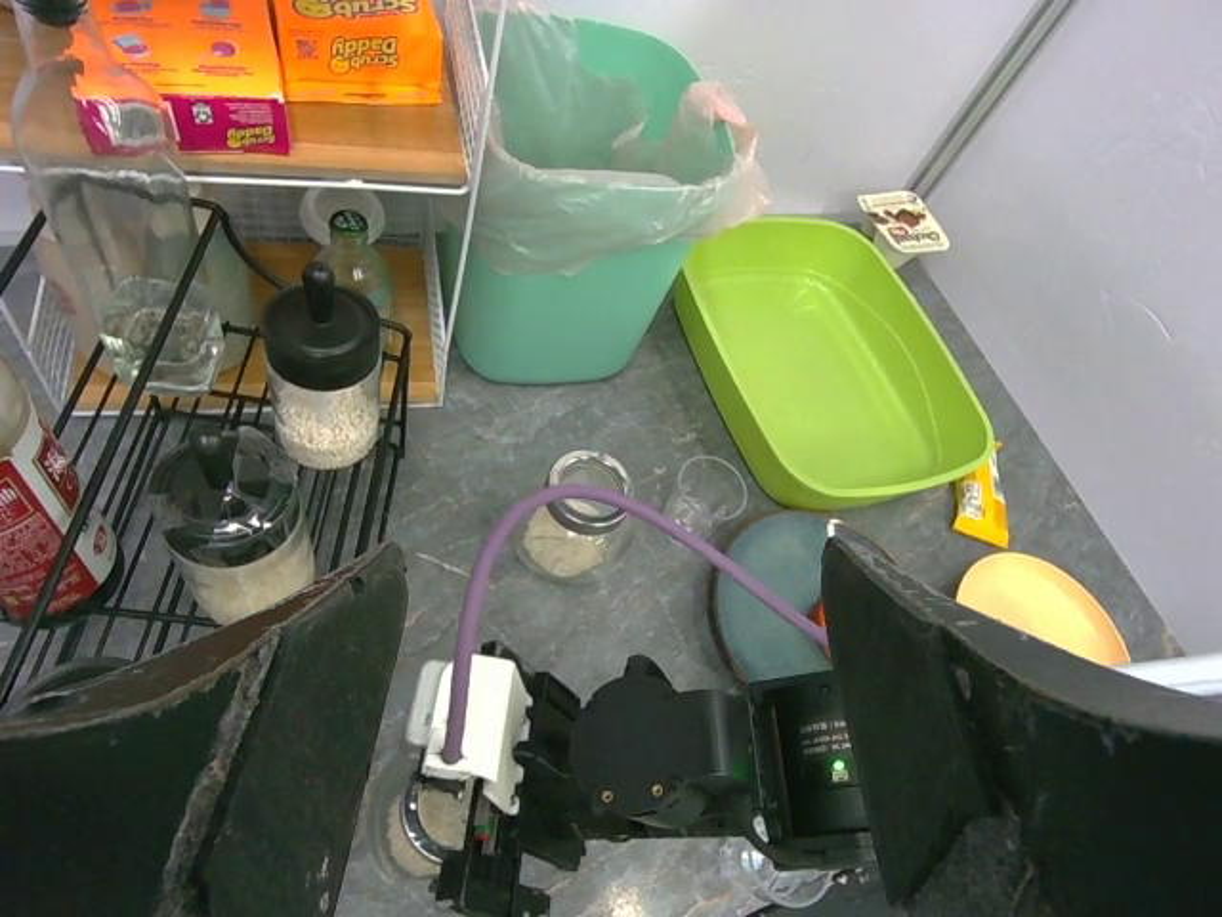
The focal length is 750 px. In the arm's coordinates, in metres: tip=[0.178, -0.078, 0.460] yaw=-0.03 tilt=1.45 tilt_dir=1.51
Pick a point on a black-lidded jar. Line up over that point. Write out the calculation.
Black-lidded jar: at (319, 329)
Where the gripper would land: (485, 774)
Offset right in the image ~ -0.111 m
Offset up in the image ~ 0.214 m
Image right, in the arm's axes = (cos(yaw), sin(yaw)) = (cos(-0.03), sin(-0.03)) = (1.000, -0.030)
Image up, in the arm's axes = (-sin(yaw), cos(yaw)) = (0.030, 1.000)
Move = offset right * image right + offset up * image up = -0.111 * (1.000, -0.030) + 0.214 * (0.030, 1.000) = (-0.105, 0.217) m
New position = tip + move = (0.178, -0.078) + (-0.105, 0.217) = (0.073, 0.139) m
Length of the move = sqrt((-0.105)**2 + 0.217**2) = 0.241 m
Lined up before the move (within 0.02 m)? 0.241 >= 0.02, so no
